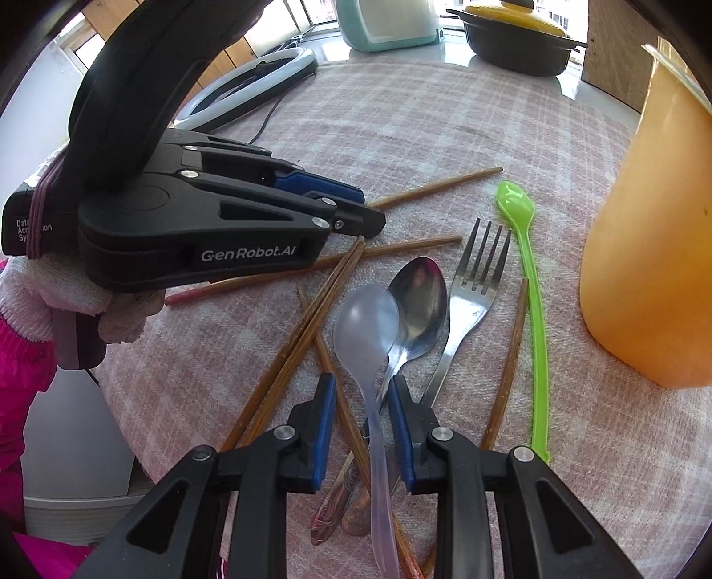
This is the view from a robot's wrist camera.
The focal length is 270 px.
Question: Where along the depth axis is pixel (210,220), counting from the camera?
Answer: 62 millimetres.

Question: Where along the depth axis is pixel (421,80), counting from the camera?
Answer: 217 millimetres.

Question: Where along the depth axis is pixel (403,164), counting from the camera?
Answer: 176 millimetres.

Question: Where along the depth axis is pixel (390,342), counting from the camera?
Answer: 133 millimetres.

